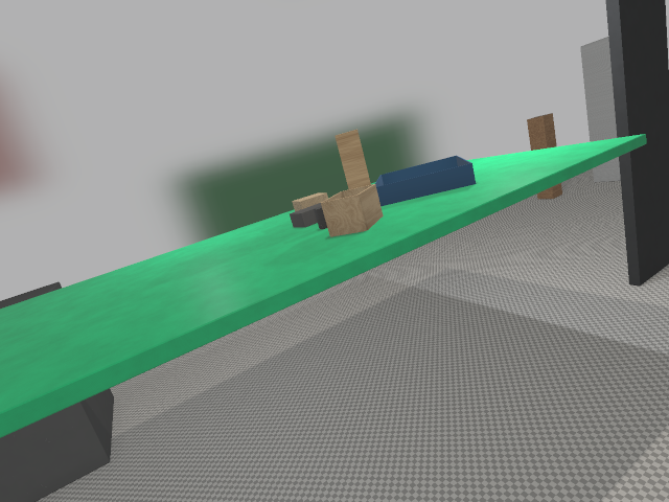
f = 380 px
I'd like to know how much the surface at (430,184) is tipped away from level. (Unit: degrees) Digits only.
90

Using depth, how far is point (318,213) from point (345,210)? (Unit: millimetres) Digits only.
158

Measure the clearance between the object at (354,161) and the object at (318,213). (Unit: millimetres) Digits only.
146

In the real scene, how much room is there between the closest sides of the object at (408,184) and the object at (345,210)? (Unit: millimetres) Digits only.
133

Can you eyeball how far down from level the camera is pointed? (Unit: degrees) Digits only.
14

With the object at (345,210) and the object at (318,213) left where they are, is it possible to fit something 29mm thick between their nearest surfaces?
yes

